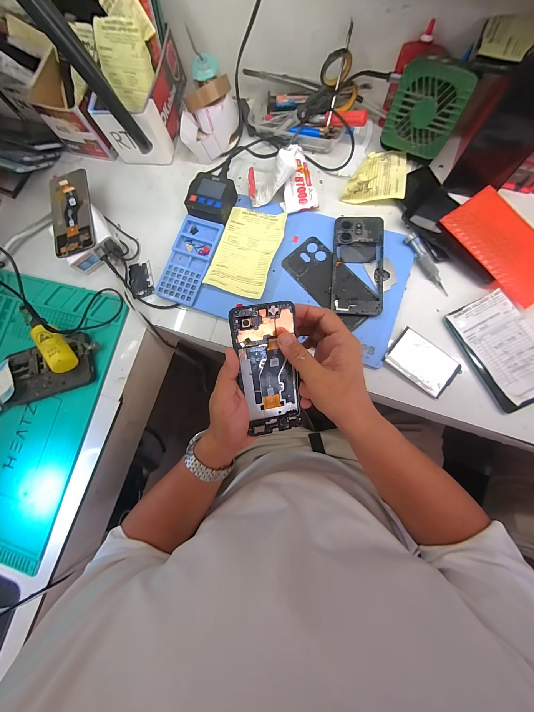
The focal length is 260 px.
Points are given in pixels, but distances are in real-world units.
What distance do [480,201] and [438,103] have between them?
0.490 feet

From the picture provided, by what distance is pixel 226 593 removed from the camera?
0.213m

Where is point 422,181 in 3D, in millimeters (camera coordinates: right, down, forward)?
(272, -306, 451)

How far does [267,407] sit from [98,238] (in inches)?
15.75

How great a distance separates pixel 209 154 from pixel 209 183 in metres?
0.085

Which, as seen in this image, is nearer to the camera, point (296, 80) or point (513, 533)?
point (296, 80)

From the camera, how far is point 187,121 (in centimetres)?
45.2

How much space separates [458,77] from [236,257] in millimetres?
372

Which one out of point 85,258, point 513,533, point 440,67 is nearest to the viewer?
point 440,67

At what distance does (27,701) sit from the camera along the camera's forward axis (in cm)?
16.1

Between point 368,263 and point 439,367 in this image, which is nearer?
point 439,367

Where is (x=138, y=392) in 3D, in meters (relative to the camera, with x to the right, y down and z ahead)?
(-0.231, 0.066, 0.461)

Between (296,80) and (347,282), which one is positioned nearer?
(347,282)

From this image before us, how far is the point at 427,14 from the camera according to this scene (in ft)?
1.112

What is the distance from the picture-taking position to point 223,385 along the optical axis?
0.279 m

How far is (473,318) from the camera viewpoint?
37.8 centimetres

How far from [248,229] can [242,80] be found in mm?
276

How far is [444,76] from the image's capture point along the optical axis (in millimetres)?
343

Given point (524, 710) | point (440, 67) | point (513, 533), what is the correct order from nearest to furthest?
point (524, 710) → point (440, 67) → point (513, 533)

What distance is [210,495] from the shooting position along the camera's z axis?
368 mm

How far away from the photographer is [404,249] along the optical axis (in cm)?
40.8

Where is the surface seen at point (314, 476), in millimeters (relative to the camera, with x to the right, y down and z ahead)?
(70, 181, 383)

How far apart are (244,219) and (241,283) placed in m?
0.116
